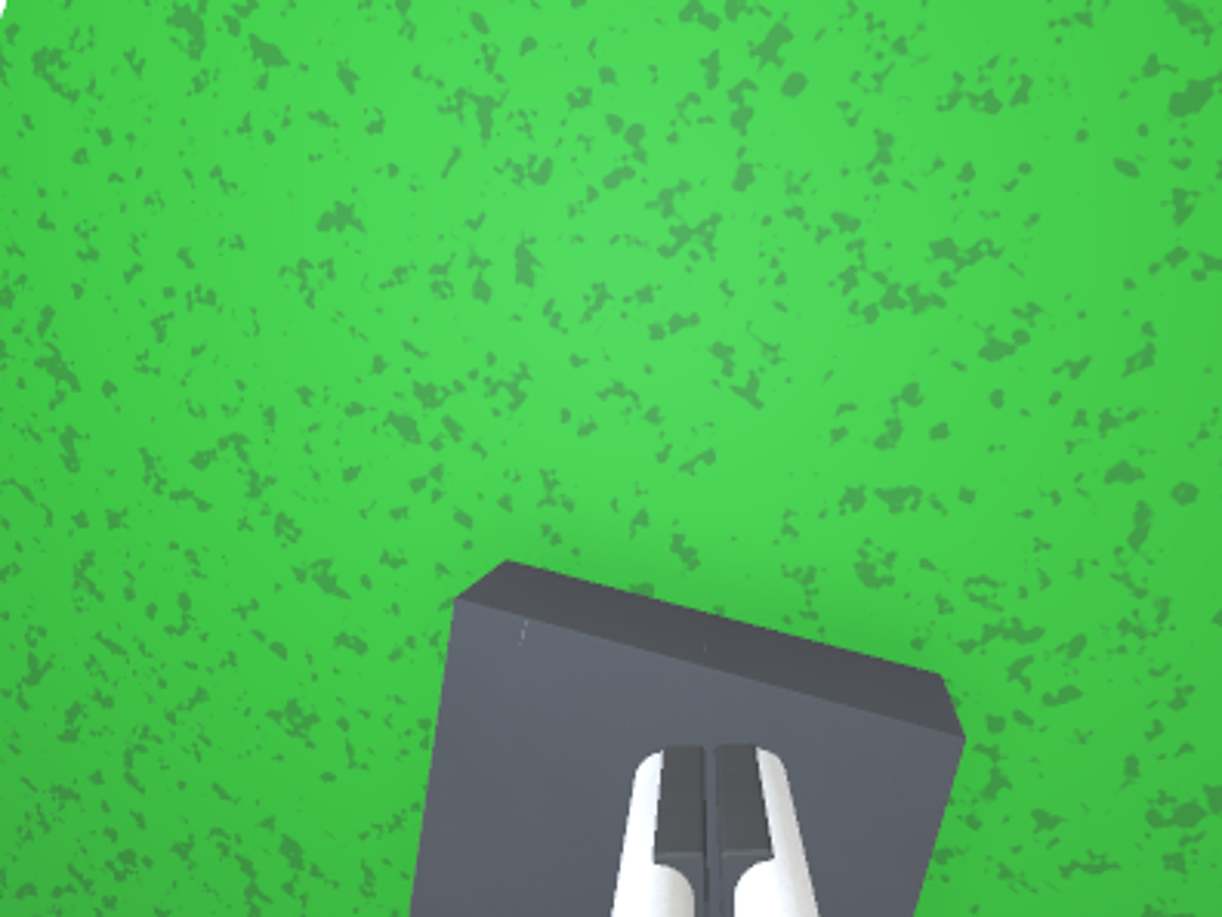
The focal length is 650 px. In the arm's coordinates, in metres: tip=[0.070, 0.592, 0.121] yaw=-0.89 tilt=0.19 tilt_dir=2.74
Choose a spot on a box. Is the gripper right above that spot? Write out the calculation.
Box: at (572, 754)
Spot straight below the gripper: (754, 582)
Error right in the image ≈ -0.061 m
Error up in the image ≈ -0.048 m
Image right, in the arm's axes = (cos(yaw), sin(yaw)) = (cos(-0.89), sin(-0.89)) = (0.629, -0.777)
Image up, in the arm's axes = (-sin(yaw), cos(yaw)) = (0.777, 0.629)
Move = error right × image right + error up × image up = -0.061 × (0.629, -0.777) + (-0.048) × (0.777, 0.629) = (-0.076, 0.017) m
Goal = tip + move = (0.070, 0.592) + (-0.076, 0.017) = (-0.006, 0.609) m
Length of the move = √((-0.076)² + 0.017²) = 0.078 m
Lined up (within 0.02 m)? 0.078 ≥ 0.02, so no
